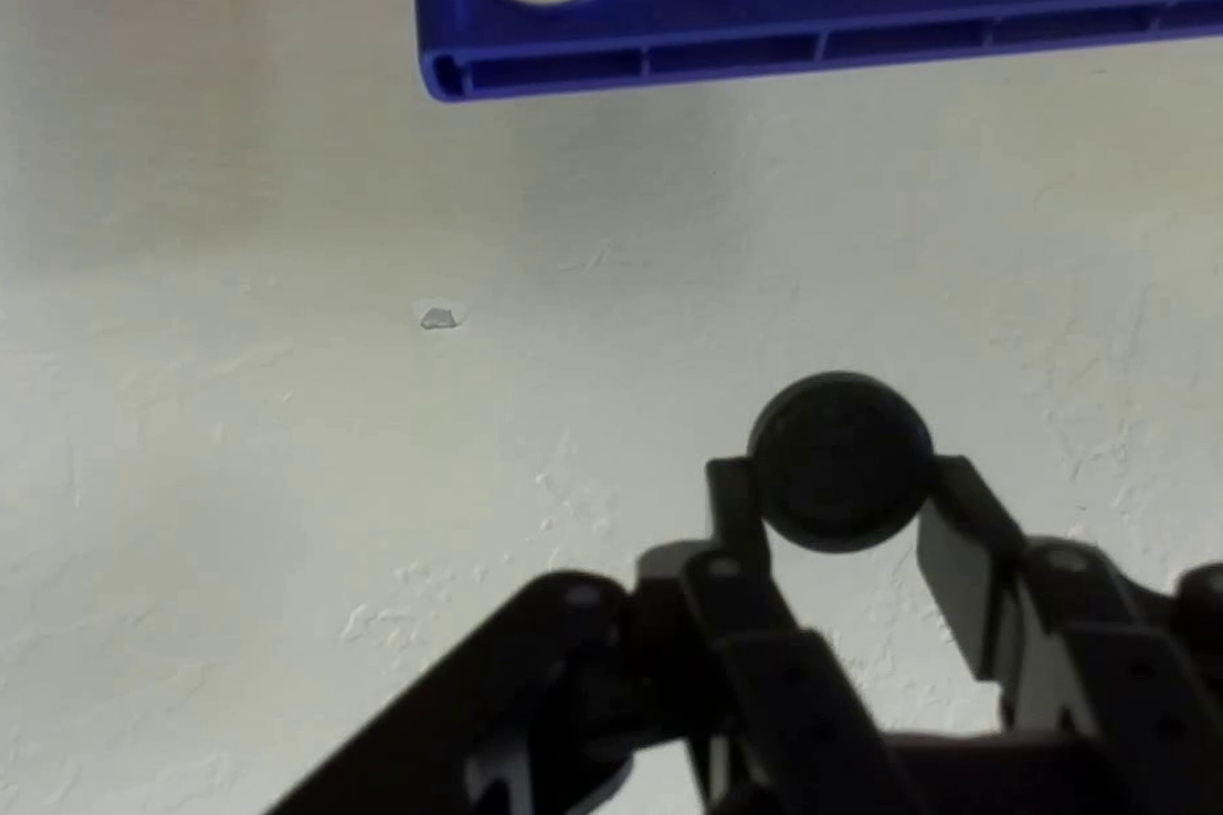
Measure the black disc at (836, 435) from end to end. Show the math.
True size ~ 3.0 cm
Edges: (823, 374), (862, 548)
Size in pixels = sqrt((862 - 823)**2 + (548 - 374)**2) = 178 px
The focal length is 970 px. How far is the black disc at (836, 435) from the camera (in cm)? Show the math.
Distance from the camera = focal length * true size / size in pixels = 970 * 3.0 / 178 = 16.3 cm
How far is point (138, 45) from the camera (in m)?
0.377
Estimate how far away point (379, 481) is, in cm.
34.2
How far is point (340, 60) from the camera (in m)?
0.385
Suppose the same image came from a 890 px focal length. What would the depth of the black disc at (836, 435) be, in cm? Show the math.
Distance from the camera = focal length * true size / size in pixels = 890 * 3.0 / 178 = 15.0 cm
